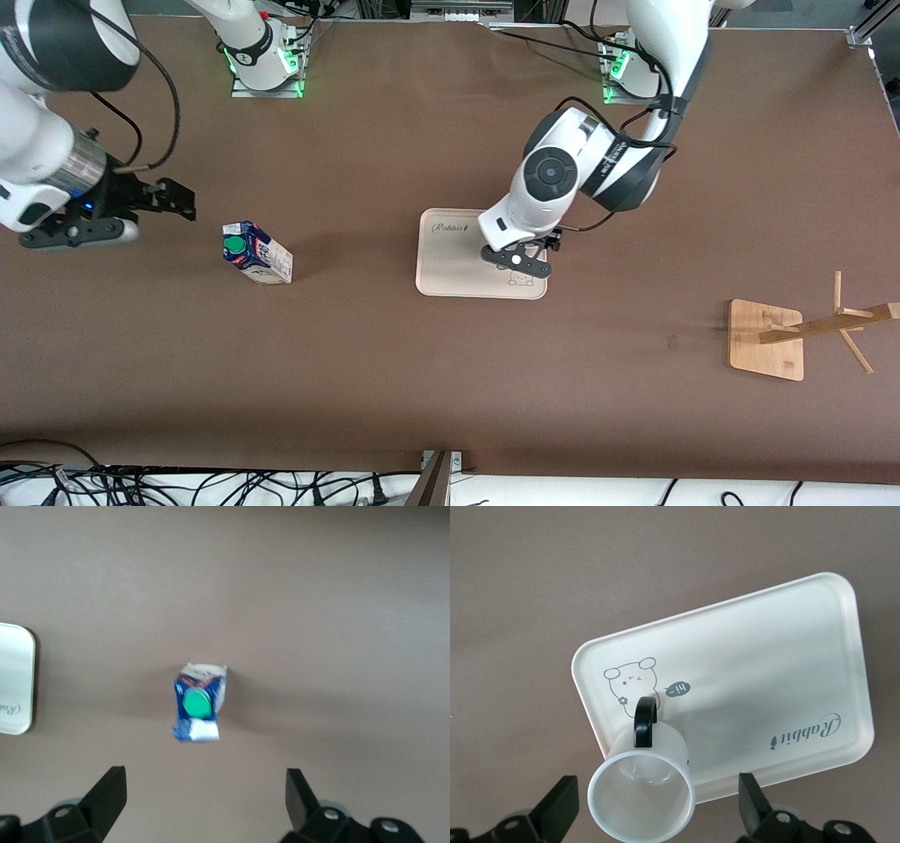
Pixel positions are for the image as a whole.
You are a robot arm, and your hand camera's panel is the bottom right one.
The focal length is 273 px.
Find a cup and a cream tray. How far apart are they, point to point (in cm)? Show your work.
Cup: pixel (642, 800), depth: about 29.9 cm
Cream tray: pixel (752, 645), depth: about 29.5 cm
Offset across the image: about 20.8 cm
Depth offset = 29.9 - 29.5 = 0.4 cm
Straight-line distance = sqrt(offset across the image^2 + depth offset^2) = sqrt(20.8^2 + 0.4^2) = 20.8 cm
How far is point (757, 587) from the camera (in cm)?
28.3
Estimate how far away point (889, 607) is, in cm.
28.9
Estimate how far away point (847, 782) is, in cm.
33.4
